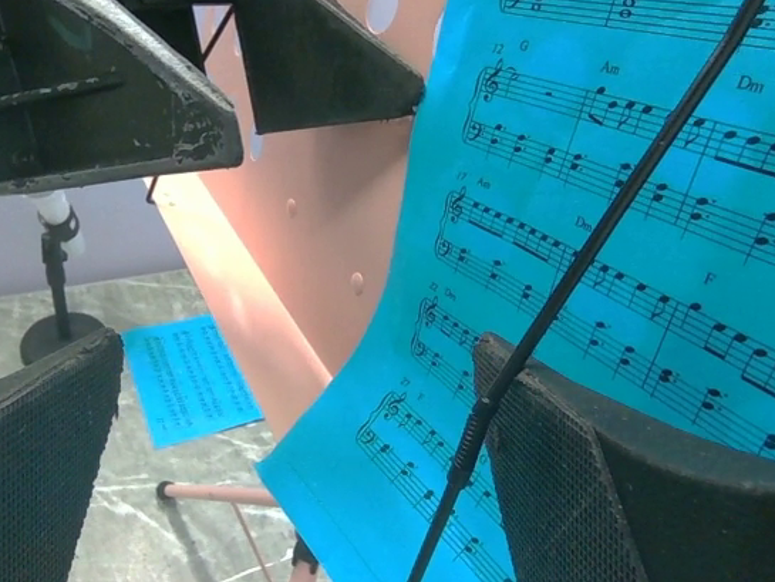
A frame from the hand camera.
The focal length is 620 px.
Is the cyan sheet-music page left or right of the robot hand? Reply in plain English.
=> In this image, the cyan sheet-music page sits on the gripper's right.
